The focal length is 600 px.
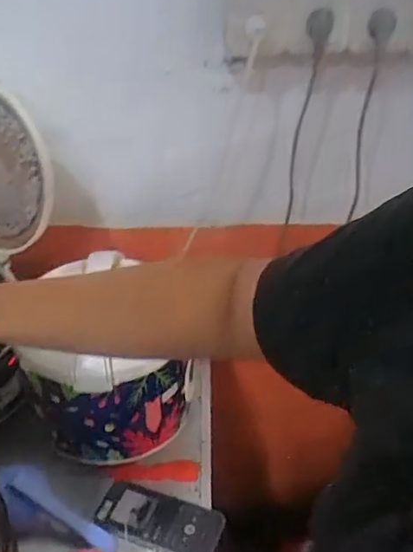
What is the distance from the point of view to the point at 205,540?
0.76 meters

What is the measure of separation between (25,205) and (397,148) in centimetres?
58.4

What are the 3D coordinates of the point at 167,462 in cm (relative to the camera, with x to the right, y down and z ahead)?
(-5.8, 27.7, 86.2)

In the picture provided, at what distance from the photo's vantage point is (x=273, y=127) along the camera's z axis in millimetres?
966

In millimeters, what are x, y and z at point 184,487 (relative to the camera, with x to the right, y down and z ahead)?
(-31, 304, 829)

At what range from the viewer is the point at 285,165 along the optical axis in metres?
1.00

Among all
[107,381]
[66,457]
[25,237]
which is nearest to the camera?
[107,381]

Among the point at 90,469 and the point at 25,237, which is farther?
the point at 25,237

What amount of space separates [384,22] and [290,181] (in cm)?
25.1

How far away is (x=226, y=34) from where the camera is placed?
3.019 ft

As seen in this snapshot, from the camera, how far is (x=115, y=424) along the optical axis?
0.79m

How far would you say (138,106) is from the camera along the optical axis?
0.96 meters

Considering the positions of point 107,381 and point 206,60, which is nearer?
point 107,381

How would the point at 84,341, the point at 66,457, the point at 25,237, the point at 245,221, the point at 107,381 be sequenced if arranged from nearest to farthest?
1. the point at 84,341
2. the point at 107,381
3. the point at 66,457
4. the point at 25,237
5. the point at 245,221

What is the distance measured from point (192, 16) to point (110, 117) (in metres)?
0.19

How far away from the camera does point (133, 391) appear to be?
0.77 meters

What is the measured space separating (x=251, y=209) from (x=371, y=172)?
19.9 centimetres

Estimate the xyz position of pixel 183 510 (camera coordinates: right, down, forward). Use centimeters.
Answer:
(-3.2, 32.5, 79.4)

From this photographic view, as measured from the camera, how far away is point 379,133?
38.63 inches

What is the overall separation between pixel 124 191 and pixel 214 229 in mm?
176

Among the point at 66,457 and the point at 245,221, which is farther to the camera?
the point at 245,221

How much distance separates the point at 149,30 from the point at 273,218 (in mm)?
368

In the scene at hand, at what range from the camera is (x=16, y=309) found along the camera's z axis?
464 mm
